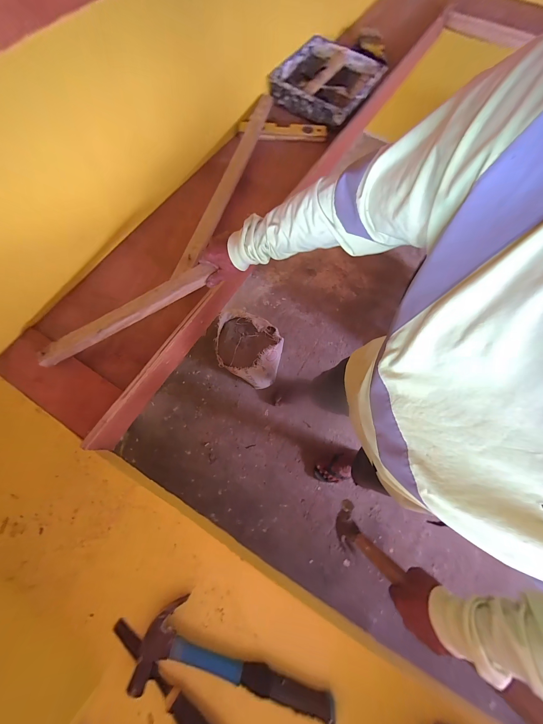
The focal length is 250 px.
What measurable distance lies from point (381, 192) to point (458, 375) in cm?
21.1

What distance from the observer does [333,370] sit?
2.704 feet

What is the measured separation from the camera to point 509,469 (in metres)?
0.197

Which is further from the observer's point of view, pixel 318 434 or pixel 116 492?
pixel 318 434

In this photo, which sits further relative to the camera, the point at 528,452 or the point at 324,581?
the point at 324,581

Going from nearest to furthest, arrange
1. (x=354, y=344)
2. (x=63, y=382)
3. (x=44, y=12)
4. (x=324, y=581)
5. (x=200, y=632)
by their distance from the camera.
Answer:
(x=44, y=12)
(x=200, y=632)
(x=63, y=382)
(x=324, y=581)
(x=354, y=344)

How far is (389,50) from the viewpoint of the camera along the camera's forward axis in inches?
37.87

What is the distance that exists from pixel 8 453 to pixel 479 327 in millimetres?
790

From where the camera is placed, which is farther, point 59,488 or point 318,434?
point 318,434

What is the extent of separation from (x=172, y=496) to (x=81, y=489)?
17.1 cm

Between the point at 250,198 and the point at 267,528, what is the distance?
129.5 centimetres

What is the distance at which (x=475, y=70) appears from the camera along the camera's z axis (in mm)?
1112

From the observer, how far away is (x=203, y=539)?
1.578 ft

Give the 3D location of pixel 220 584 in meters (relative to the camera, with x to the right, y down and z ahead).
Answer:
(-0.093, 0.406, 0.459)

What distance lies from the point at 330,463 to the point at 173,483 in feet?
2.399

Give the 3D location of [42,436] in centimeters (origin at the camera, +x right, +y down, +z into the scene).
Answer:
(-47.4, 15.3, 52.1)

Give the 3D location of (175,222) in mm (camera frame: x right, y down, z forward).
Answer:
(-265, -385, 695)

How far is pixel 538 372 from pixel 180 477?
4.191 ft

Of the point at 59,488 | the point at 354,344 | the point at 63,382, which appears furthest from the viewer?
the point at 354,344

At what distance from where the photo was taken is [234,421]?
125.4cm

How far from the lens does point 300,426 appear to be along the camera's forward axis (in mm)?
1266

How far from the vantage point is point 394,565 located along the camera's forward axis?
0.457m

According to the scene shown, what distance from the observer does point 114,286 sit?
0.628 metres
